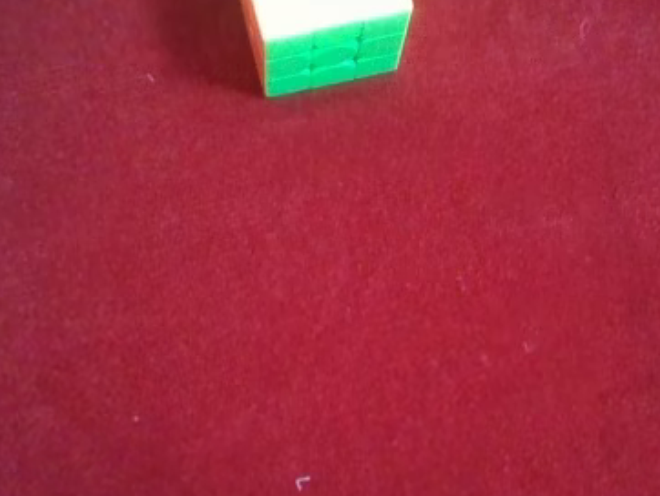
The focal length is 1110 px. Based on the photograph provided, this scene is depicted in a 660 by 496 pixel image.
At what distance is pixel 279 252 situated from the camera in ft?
1.424

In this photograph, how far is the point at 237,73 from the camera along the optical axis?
1.480 ft

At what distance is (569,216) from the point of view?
0.445m

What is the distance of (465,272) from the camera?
0.436 metres

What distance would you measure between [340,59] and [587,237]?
4.79 inches

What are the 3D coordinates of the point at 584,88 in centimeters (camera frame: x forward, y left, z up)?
(45.9, -10.5, 6.6)

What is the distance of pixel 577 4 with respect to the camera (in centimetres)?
46.8

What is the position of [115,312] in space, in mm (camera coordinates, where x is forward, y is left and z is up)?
(425, 81, -25)

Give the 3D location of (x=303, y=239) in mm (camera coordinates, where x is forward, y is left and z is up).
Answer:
(436, 10, 3)

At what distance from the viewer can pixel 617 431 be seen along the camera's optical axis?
42.4cm

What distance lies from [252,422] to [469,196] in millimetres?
124

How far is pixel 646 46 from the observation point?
46.5 centimetres

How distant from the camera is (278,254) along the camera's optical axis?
43.4 centimetres

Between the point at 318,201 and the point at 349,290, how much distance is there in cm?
3.8

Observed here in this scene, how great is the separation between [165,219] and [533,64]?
164 millimetres

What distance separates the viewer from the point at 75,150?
17.31 inches

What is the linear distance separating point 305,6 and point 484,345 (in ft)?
0.475

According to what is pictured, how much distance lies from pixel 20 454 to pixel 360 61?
0.640 ft
